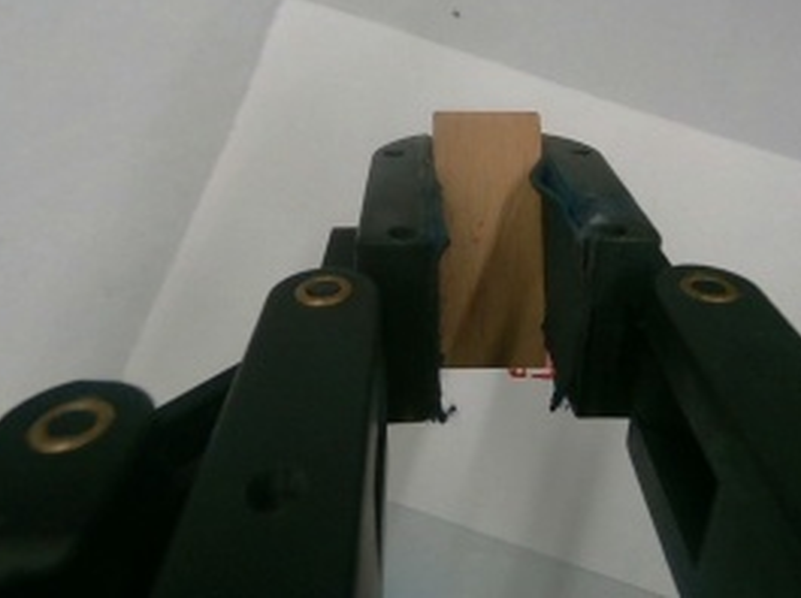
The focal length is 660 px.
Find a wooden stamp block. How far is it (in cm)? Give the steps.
Location: (491, 237)
Endpoints: (487, 111), (493, 365)
Size in the image = sqrt((493 - 487)^2 + (365 - 111)^2) = 254 px
Real size ≈ 4.0 cm
Depth = focal length * real size / size in the image = 660 * 4.0 / 254 = 10.4 cm
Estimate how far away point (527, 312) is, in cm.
10.2
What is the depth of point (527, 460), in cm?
14.2
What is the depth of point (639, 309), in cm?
8.4
